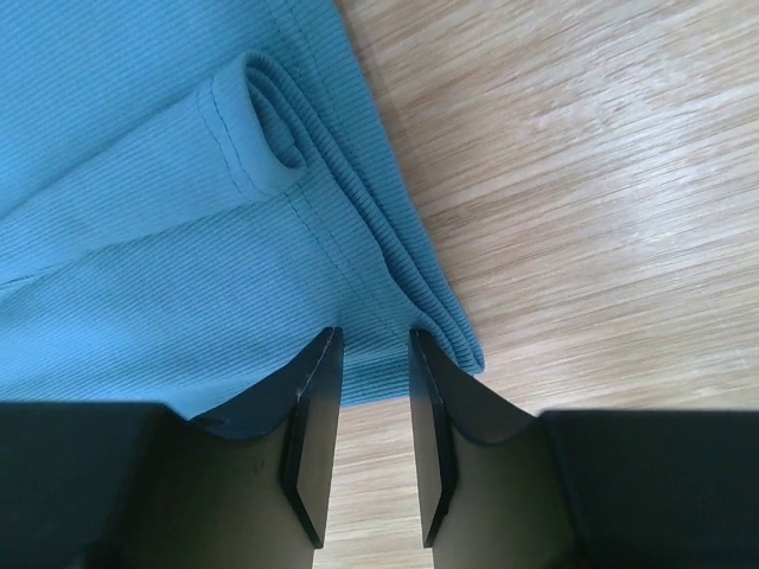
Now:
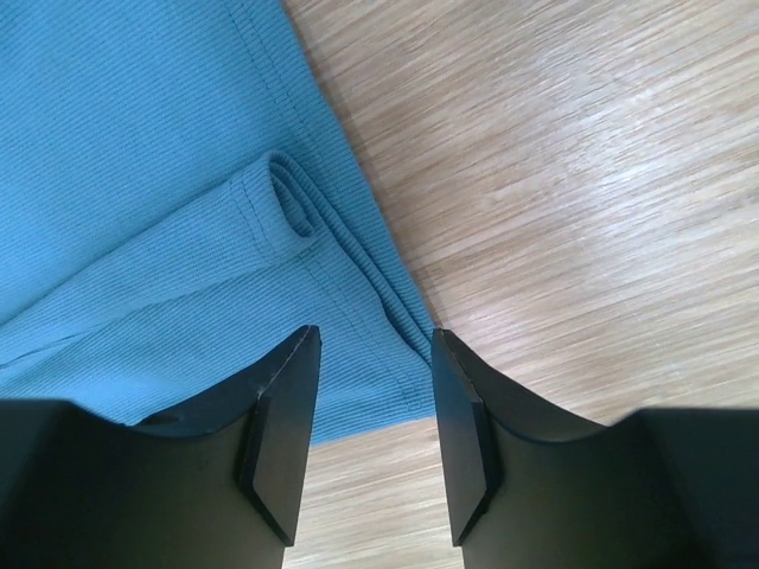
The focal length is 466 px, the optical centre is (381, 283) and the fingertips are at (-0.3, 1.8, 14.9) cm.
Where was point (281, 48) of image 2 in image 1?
out of view
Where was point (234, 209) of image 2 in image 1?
[203, 128]
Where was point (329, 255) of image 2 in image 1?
[321, 192]
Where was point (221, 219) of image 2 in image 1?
[187, 142]
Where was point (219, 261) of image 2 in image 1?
[188, 195]
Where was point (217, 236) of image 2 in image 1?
[183, 163]
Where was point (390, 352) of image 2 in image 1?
[395, 314]
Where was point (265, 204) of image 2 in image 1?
[240, 123]
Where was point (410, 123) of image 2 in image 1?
[432, 20]
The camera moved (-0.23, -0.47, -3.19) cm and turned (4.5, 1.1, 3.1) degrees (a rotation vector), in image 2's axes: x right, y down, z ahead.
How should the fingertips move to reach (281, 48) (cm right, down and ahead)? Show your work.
Same point in image 1: out of view, so can't triangulate
Depth by eye ≈ 14.6 cm
Right of the camera = (x − centre x) × depth / focal length = (281 − 381) × 14.6 / 466 = -3.1 cm
Down from the camera = (y − centre y) × depth / focal length = (48 − 283) × 14.6 / 466 = -7.4 cm
From the fingertips = (right, down, depth) − fingertips = (-3.1, -7.4, 14.6) − (-0.3, 1.8, 14.9) = (-2.8, -9.2, -0.3) cm
Would the fingertips close on that exact spot? no
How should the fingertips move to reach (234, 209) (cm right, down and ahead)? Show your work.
Same point in image 1: (203, 128)
Lens distortion: small
With the camera's turn undone = (203, 128) rotated by (-4.5, -1.1, -3.1) degrees = (190, 177)
Shift in x = 190 − 234 = -44 px
Pixels from centre = 190 − 381 = -191 px
Depth = (focal length × move right − pixels from centre × move ahead) / shift = (466 × (-0.23) − (-191) × (-3.19)) / (-44) = (-107.18 − 609.29) / (-44) = -716.47 / (-44) = 16.3 cm
Right of the camera = (x − centre x) × depth / focal length = (234 − 381) × 16.3 / 466 = -5.1 cm
Down from the camera = (y − centre y) × depth / focal length = (209 − 283) × 16.3 / 466 = -2.6 cm
From the fingertips = (right, down, depth) − fingertips = (-5.1, -2.6, 16.3) − (-0.3, 1.8, 14.9) = (-4.8, -4.4, 1.4) cm
Would the fingertips close on that exact spot? no
